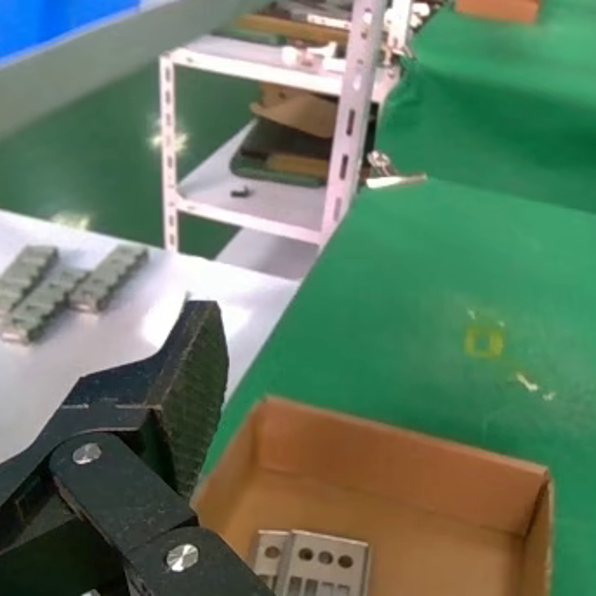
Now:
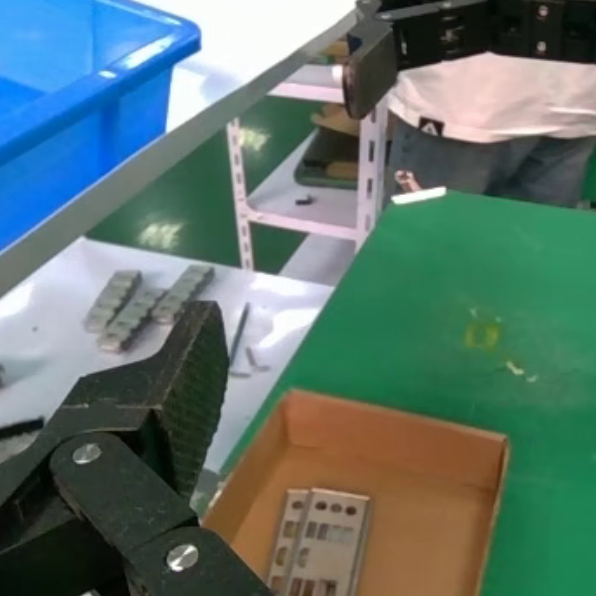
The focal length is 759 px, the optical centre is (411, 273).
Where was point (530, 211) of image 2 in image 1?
[523, 207]
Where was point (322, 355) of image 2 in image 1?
[294, 357]
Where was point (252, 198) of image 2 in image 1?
[183, 186]
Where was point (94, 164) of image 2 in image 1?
[34, 21]
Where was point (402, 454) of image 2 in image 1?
[407, 486]
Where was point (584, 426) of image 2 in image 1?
out of view
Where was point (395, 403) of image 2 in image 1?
[389, 420]
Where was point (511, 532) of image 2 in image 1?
[550, 592]
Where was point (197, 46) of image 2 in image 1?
out of view
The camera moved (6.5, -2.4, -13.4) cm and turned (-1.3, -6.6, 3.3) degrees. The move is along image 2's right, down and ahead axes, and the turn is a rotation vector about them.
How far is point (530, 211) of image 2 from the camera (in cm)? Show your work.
Match in image 1: (523, 207)
Lens distortion: small
Without the rotation = (523, 207) rotated by (1.3, 6.6, -3.3) degrees = (610, 179)
Shift in x = 610 − 530 = 80 px
Pixels from centre = 610 − 411 = 199 px
Depth = (focal length × move right − pixels from centre × move ahead) / shift = (759 × 6.5 − 199 × (-13.4)) / 80 = (4933.5 − (-2666.6)) / 80 = 7600.1 / 80 = 95.0 cm
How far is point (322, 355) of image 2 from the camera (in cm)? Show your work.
Match in image 1: (294, 357)
Lens distortion: small
Without the rotation = (294, 357) rotated by (1.3, 6.6, -3.3) degrees = (387, 343)
Shift in x = 387 − 322 = 65 px
Pixels from centre = 387 − 411 = -24 px
Depth = (focal length × move right − pixels from centre × move ahead) / shift = (759 × 6.5 − (-24) × (-13.4)) / 65 = (4933.5 − 321.6) / 65 = 4611.9 / 65 = 71.0 cm
